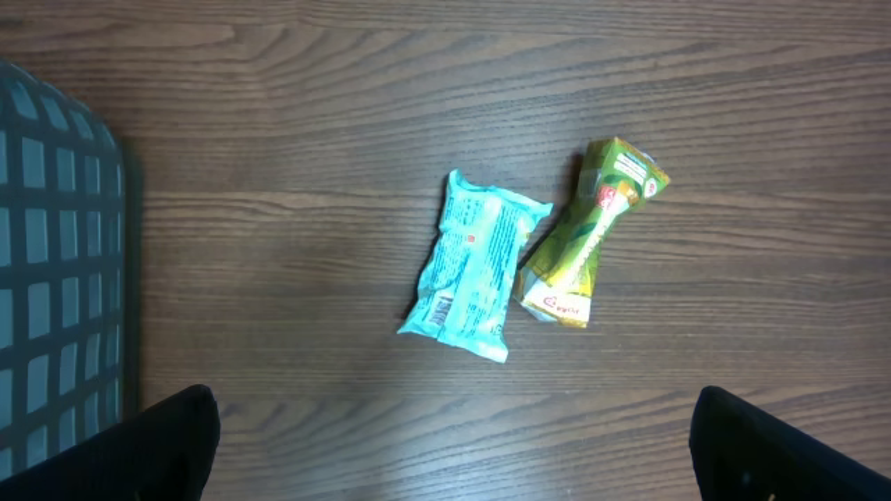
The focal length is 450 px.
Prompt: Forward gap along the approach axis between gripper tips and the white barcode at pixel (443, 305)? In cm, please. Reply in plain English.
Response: The axial distance from the jaws to the white barcode at pixel (443, 305) is 20.8 cm.

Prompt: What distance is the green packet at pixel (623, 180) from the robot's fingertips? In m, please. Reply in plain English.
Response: The gap between the jaw tips and the green packet at pixel (623, 180) is about 0.243 m.

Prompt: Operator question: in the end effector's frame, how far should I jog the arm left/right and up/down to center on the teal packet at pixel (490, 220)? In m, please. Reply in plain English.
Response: To center the teal packet at pixel (490, 220) on the tool axis, the gripper moves 0.032 m right and 0.051 m down.

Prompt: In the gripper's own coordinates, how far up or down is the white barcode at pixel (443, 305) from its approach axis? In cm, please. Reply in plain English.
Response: The up/down move of the end effector in its own frame that lines it up with the white barcode at pixel (443, 305) is 10.8 cm down.

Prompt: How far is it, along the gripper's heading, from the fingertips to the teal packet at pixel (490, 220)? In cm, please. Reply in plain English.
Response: Along where the gripper points, the separation between its tips and the teal packet at pixel (490, 220) is 23.2 cm.

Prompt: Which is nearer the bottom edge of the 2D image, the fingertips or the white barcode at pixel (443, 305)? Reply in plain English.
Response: The fingertips are closer to the bottom edge than the white barcode at pixel (443, 305).

